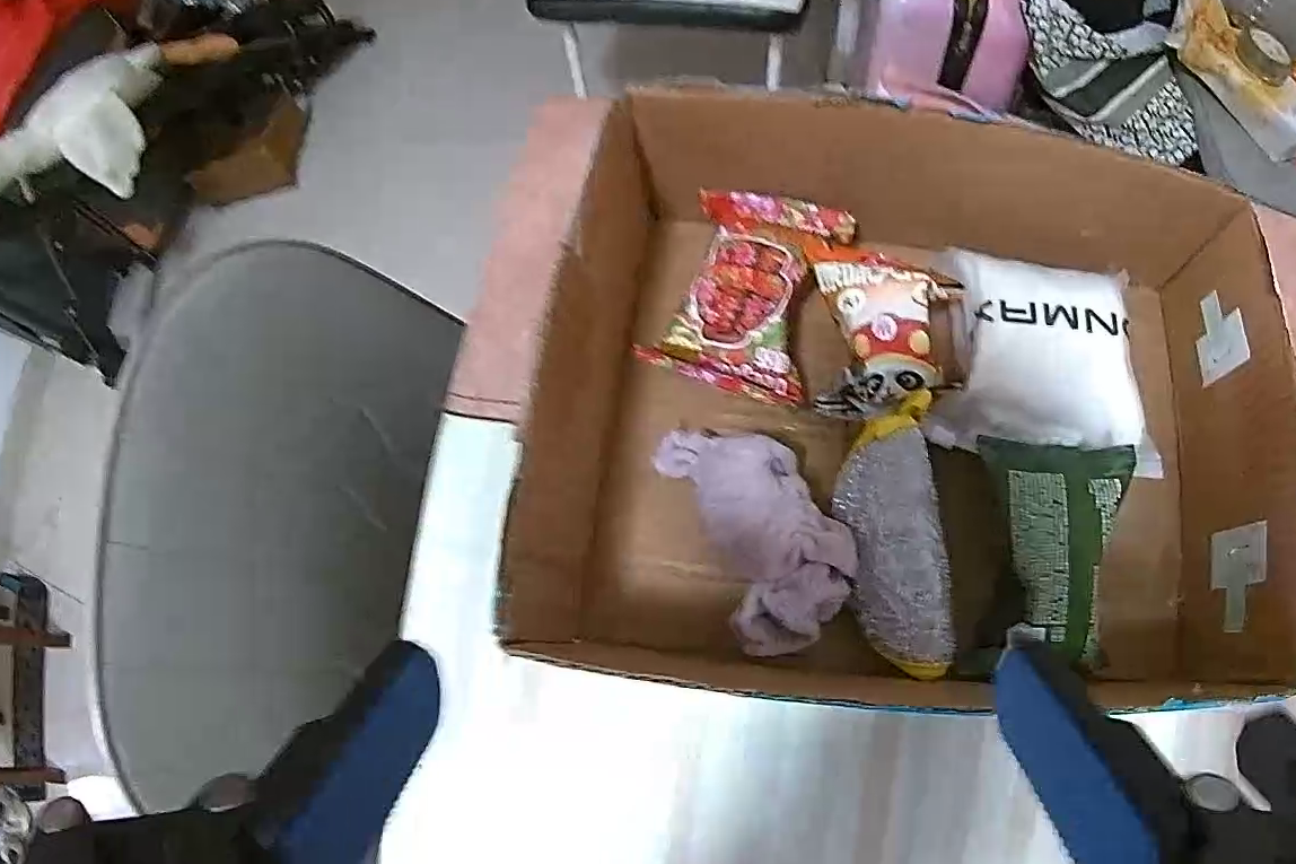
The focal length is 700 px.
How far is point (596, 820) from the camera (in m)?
0.301
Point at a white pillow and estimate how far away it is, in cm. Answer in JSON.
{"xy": [1049, 376], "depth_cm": 29.3}
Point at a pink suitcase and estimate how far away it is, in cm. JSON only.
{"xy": [943, 29], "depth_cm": 77.8}
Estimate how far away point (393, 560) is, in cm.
39.8
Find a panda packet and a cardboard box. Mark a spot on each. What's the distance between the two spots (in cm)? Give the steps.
Panda packet: pixel (892, 310), depth ≈ 30.9 cm
Cardboard box: pixel (610, 570), depth ≈ 32.7 cm
Difference in the image plane ≈ 18.0 cm
Depth difference = 32.7 - 30.9 = 1.8 cm
Distance = sqrt(difference in the image plane^2 + depth difference^2) = sqrt(18.0^2 + 1.8^2) = 18.1 cm
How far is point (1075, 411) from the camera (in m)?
0.292
